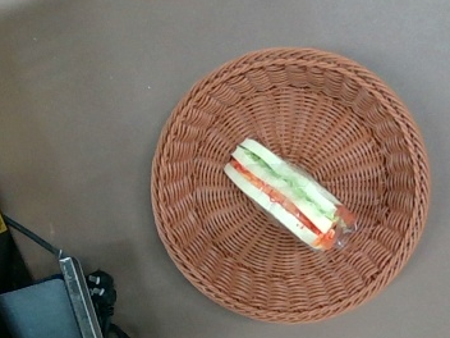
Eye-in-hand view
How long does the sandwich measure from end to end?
0.140 metres
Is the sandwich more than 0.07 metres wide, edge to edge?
no
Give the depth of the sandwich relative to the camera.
0.476 metres
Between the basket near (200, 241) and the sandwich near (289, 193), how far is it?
0.145 metres
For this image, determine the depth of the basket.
0.569 metres
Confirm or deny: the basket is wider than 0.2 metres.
yes
